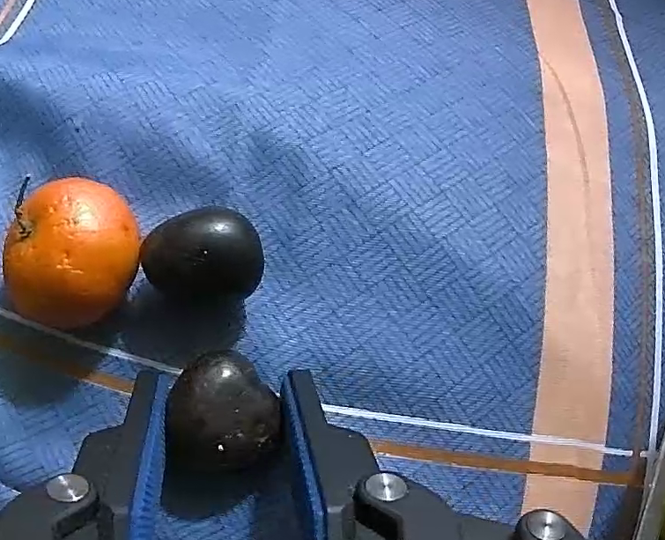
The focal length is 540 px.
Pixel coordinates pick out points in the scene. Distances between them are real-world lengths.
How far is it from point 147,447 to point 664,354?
151mm

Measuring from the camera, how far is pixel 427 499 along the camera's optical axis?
0.270 feet

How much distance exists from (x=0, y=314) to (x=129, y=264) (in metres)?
0.05

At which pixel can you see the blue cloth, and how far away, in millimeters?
[309, 66], 163 millimeters

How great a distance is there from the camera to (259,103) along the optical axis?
156 millimetres

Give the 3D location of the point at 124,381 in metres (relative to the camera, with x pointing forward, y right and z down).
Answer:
(0.129, -0.052, 0.029)

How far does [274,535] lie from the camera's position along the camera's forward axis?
121mm

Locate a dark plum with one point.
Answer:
(203, 254)

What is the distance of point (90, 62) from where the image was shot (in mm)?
156

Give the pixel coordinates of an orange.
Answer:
(71,251)

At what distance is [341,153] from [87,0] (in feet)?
0.38

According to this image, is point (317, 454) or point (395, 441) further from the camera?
point (395, 441)

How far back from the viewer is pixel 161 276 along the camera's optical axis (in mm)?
123

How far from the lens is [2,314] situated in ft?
0.42

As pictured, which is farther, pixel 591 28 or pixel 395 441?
pixel 591 28

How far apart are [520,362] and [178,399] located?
3.51 inches

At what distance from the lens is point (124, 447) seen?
0.09 m

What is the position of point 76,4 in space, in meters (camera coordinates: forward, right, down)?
(0.169, -0.093, -0.101)

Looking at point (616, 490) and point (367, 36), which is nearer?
point (616, 490)

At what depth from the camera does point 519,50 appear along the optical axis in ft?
0.58
